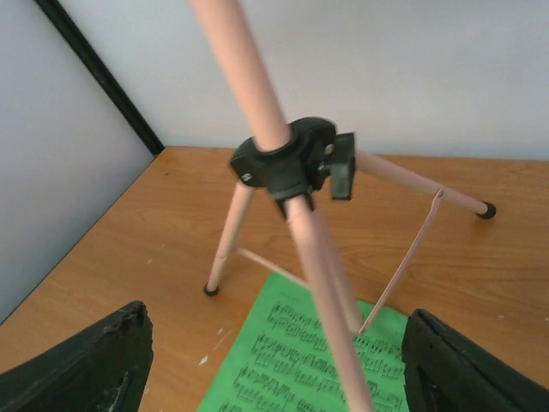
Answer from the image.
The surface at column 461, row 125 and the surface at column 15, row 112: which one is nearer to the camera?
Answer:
The surface at column 461, row 125.
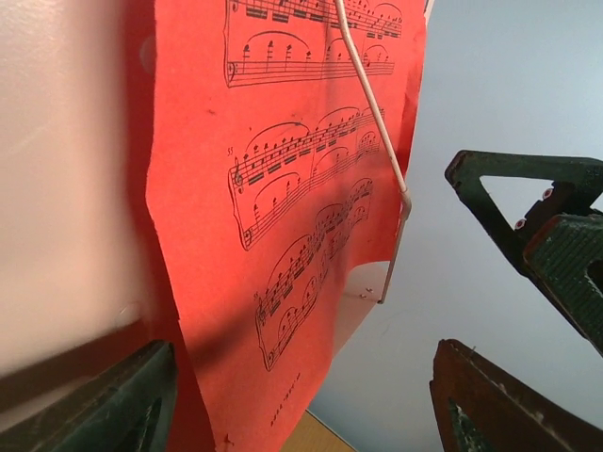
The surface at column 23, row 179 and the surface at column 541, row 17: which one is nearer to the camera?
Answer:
The surface at column 23, row 179.
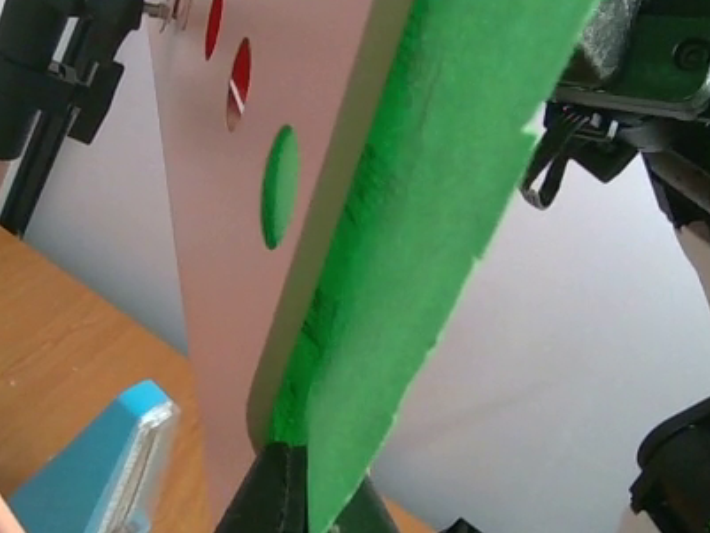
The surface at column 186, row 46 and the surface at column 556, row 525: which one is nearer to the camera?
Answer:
The surface at column 186, row 46.
